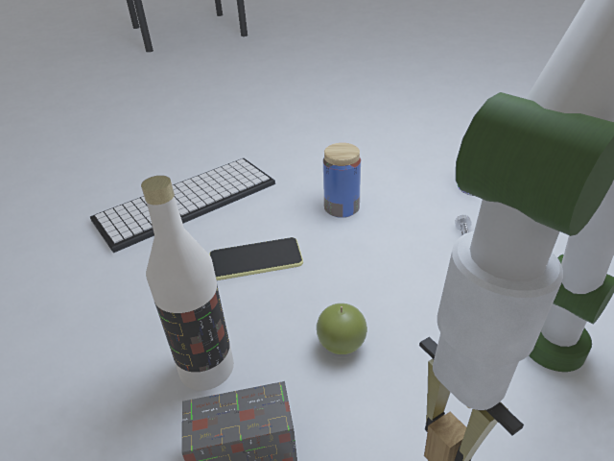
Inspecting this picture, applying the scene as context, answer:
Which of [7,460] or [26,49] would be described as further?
[26,49]

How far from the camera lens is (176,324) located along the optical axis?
564 mm

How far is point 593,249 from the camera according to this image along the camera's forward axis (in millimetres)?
511

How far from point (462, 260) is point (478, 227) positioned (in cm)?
2.5

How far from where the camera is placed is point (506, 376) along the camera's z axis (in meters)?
0.35

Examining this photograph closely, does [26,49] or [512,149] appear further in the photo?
[26,49]

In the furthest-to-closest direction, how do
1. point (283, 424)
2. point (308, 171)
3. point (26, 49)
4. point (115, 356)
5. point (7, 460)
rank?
point (26, 49)
point (308, 171)
point (115, 356)
point (7, 460)
point (283, 424)

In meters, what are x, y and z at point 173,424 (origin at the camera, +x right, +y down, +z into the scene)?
(-0.168, 0.243, 0.607)

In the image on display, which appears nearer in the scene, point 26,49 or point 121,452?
point 121,452

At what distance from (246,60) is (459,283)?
1.56 metres

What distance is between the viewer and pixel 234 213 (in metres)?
0.96

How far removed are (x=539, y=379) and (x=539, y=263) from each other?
0.42m

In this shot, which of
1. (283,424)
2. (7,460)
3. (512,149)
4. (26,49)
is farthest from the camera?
(26,49)

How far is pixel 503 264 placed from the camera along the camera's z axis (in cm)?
29.3

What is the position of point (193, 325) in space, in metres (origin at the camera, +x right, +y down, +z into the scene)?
(-0.134, 0.111, 0.567)

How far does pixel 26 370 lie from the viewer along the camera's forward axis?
683mm

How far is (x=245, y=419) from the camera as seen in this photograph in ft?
1.72

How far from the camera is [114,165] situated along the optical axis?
3.755 feet

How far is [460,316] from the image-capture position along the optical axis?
322mm

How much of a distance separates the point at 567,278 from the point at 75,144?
45.72 inches

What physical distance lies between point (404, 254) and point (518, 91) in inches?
32.45

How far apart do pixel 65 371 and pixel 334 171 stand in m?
0.53

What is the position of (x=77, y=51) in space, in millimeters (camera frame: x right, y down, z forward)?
(-900, -701, 1890)
